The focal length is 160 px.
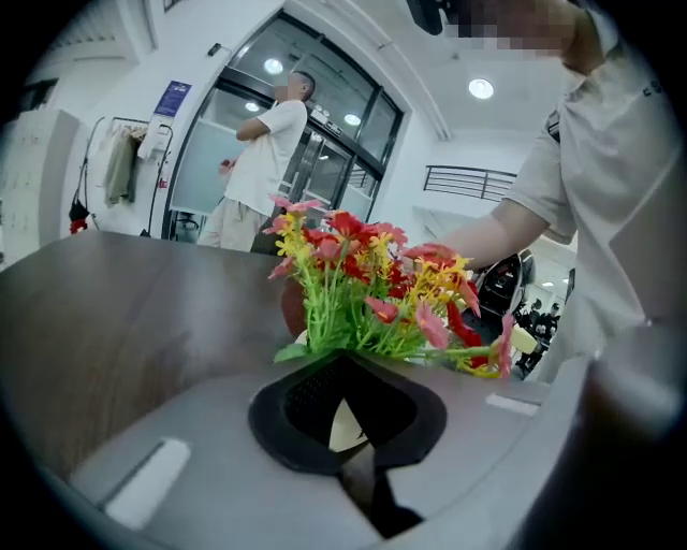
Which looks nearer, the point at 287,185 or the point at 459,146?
the point at 287,185

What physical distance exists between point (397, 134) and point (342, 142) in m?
1.688

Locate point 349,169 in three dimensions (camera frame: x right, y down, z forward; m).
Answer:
(0.109, -1.813, 2.659)

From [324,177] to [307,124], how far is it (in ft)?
2.981

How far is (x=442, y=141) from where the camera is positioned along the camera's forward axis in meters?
3.358

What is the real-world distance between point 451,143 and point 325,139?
3533mm

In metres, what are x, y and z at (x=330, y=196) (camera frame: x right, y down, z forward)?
(-0.233, -1.294, 2.706)

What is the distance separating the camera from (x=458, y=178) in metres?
3.088

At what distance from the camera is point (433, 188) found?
3548 millimetres

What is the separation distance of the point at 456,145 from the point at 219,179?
17.063 feet

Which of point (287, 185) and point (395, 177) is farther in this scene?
point (395, 177)

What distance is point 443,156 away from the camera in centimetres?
333.9

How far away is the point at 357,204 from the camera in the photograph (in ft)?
10.408

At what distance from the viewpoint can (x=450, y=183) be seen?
323.2 centimetres

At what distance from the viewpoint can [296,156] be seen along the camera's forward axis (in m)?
2.102

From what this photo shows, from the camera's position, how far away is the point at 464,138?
294.0 centimetres
